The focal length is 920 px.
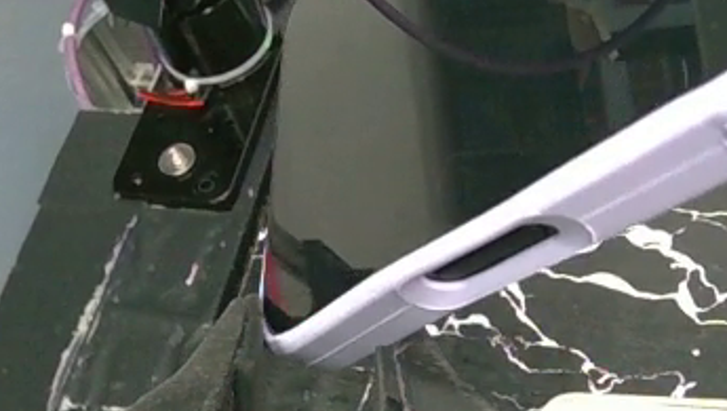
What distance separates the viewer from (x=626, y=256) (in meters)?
0.408

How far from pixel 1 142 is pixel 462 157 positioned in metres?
0.483

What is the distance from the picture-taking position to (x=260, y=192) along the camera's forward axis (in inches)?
18.69

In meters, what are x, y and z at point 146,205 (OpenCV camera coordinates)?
(-0.114, 0.000, 0.481)

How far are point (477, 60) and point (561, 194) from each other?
25 millimetres

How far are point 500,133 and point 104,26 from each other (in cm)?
51.0

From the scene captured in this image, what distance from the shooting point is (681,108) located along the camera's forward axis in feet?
0.240

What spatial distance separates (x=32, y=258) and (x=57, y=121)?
0.303 ft

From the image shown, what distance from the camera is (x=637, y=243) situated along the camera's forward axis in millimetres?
411

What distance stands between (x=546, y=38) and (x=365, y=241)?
35 mm

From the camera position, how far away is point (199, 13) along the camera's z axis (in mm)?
457

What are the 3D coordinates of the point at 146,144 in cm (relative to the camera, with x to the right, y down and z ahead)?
(-11.7, -3.3, 49.6)

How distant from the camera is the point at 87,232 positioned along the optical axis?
1.565 feet

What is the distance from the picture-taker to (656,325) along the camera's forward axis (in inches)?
15.27

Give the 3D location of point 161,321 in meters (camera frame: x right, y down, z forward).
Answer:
(-0.098, 0.056, 0.442)

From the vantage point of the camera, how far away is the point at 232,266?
1.479 ft

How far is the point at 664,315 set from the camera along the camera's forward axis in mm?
390
